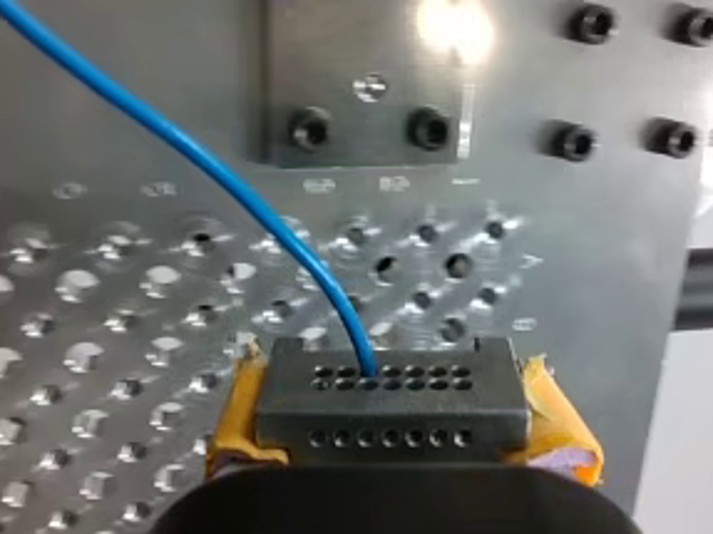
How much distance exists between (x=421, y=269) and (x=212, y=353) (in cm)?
6.1

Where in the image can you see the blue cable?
[162, 125]

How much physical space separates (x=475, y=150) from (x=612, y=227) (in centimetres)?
4.9

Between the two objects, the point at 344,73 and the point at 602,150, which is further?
the point at 602,150

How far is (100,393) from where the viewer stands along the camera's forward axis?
20.2 centimetres

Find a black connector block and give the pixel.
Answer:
(396, 391)

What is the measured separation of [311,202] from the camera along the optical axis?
0.194m

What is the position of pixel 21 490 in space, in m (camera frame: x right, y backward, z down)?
(-0.091, -0.207, 0.061)

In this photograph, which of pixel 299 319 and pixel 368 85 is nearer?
pixel 368 85

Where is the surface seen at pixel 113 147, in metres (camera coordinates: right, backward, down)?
(-0.058, -0.181, -0.028)

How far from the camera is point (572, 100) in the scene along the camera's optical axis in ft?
0.649

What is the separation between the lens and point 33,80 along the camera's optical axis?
0.566 feet

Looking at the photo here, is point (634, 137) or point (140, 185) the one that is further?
point (634, 137)

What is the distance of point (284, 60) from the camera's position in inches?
6.96

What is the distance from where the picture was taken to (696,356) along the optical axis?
0.965 feet

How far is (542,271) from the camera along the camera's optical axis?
0.703 feet

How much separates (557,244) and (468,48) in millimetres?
62

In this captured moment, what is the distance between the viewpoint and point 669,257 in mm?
220
